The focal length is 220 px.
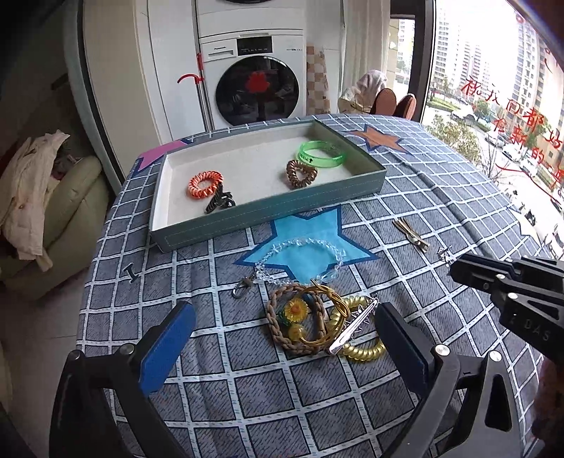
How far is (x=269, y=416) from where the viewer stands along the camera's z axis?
0.386 feet

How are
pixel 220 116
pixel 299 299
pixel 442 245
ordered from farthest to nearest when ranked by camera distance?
pixel 220 116 → pixel 442 245 → pixel 299 299

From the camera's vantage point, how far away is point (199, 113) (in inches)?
41.57

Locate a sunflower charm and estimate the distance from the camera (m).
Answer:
(296, 310), 0.165 m

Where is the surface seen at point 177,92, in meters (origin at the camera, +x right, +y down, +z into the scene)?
(-0.606, -0.842, 0.904)

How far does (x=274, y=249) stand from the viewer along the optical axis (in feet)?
0.700

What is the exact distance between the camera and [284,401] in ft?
0.410

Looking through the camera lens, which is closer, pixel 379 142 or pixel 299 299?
pixel 299 299

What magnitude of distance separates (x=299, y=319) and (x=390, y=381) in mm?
91

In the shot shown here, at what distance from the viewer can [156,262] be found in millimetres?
208

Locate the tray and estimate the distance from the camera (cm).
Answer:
[268, 215], 23.4 cm

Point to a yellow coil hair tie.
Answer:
(363, 353)

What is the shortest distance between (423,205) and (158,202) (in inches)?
13.91

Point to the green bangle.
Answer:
[321, 155]

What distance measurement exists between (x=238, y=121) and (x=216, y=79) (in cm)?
30.6

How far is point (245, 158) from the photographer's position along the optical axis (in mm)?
337

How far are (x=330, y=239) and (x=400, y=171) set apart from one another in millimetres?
207

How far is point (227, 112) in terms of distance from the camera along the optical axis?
108.2 centimetres

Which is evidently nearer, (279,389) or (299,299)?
(279,389)

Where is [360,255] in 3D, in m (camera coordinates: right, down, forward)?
(0.076, 0.014, 0.208)

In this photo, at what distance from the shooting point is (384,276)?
0.191 m
